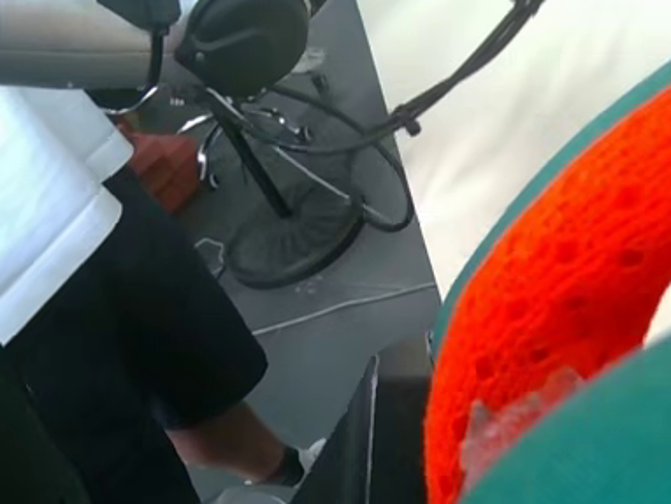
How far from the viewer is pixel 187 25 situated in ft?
1.02

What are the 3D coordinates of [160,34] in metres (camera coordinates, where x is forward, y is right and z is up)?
(0.309, -0.073, 0.091)

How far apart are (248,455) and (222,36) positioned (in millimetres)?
772

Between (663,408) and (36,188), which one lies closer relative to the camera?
(663,408)

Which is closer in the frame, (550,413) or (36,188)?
(550,413)

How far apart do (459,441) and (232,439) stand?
3.060ft

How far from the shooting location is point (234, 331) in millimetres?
854

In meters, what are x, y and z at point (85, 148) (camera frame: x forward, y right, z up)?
(0.563, -0.191, 0.079)

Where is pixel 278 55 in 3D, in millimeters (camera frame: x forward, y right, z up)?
(328, -25, 89)

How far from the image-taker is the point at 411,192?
0.43m

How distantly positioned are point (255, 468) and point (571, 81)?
746 millimetres

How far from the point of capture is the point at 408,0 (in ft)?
2.08

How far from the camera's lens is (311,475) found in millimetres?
70

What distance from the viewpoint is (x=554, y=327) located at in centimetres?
6.1

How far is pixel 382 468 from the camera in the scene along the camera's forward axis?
0.212 feet

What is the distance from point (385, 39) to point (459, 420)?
1.885ft

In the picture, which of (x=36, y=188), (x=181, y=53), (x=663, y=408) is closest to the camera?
(x=663, y=408)

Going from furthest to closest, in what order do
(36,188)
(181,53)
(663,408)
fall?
(36,188) → (181,53) → (663,408)

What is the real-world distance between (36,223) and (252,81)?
0.928ft

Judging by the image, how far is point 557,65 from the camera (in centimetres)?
46.1

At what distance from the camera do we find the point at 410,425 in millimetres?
68

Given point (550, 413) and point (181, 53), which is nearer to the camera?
point (550, 413)
